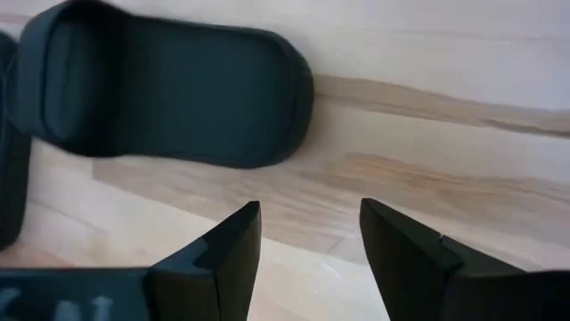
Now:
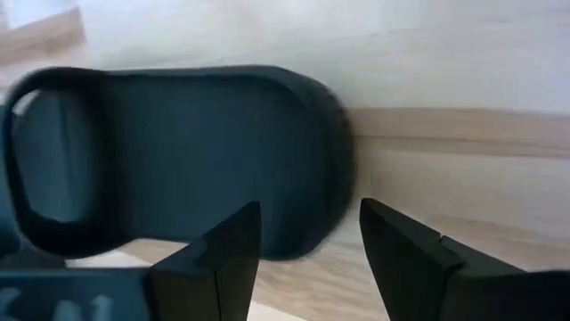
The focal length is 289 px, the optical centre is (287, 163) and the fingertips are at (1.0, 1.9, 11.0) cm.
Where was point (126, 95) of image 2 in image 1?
[143, 38]
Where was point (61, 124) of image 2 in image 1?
[67, 52]
